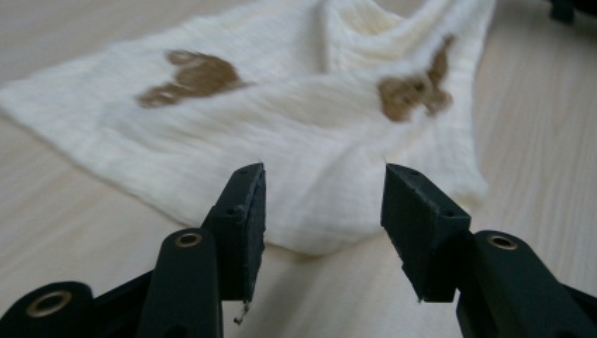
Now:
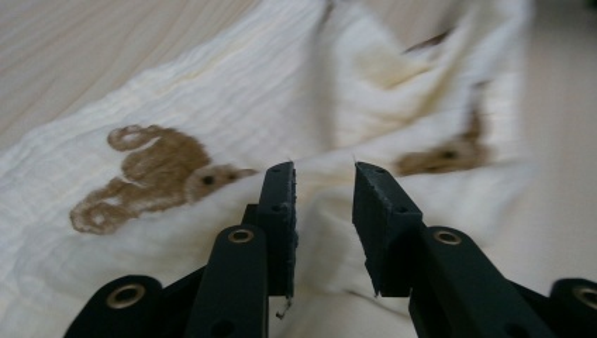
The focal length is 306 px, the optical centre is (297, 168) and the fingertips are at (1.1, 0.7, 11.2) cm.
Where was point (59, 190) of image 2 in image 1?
[128, 83]
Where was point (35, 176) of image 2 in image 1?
[115, 72]
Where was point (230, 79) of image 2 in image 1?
[257, 31]
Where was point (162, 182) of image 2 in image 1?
[203, 88]
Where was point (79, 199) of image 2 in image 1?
[141, 90]
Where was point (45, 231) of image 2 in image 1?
[120, 105]
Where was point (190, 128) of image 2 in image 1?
[227, 58]
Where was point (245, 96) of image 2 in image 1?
[269, 43]
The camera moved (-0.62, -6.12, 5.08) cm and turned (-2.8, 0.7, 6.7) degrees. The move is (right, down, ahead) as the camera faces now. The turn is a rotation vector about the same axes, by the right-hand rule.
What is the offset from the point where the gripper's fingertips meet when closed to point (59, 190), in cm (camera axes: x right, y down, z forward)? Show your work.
In image 1: (128, 83)
Lens distortion: small
With the camera's turn undone = (128, 83) rotated by (2.8, -0.7, -6.7) degrees = (111, 87)
Disparity in y = 87 − 190 = -103 px
Pixels from centre = 87 − 168 = -81 px
Depth = (focal length × move down − pixels from centre × move ahead) ÷ disparity = (306 × (-6.12) − (-81) × 5.08) ÷ (-103) = (-1872.72 − (-411.48)) ÷ (-103) = -1461.24 ÷ (-103) = 14.2 cm
Right of the camera ≈ -11.2 cm
Down from the camera ≈ 1.1 cm
Offset = (right, down, depth) − fingertips = (-11.2, 1.1, 14.2) − (1.1, 0.7, 11.2) = (-12.3, 0.4, 3.0) cm
Between the fingers? no
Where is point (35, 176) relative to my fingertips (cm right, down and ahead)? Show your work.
In image 1: (115, 72)
Lens distortion: small
With the camera's turn undone = (115, 72) rotated by (2.8, -0.7, -6.7) degrees = (96, 77)
Disparity in y = 77 − 176 = -99 px
Pixels from centre = 77 − 168 = -91 px
Depth = (focal length × move down − pixels from centre × move ahead) ÷ disparity = (306 × (-6.12) − (-91) × 5.08) ÷ (-99) = (-1872.72 − (-462.28)) ÷ (-99) = -1410.44 ÷ (-99) = 14.2 cm
Right of the camera = (x − centre x) × depth ÷ focal length = (35 − 297) × 14.2 ÷ 306 = -12.2 cm
Down from the camera = (y − centre y) × depth ÷ focal length = (176 − 168) × 14.2 ÷ 306 = 0.4 cm
Offset = (right, down, depth) − fingertips = (-12.2, 0.4, 14.2) − (1.1, 0.7, 11.2) = (-13.3, -0.3, 3.0) cm
Between the fingers? no
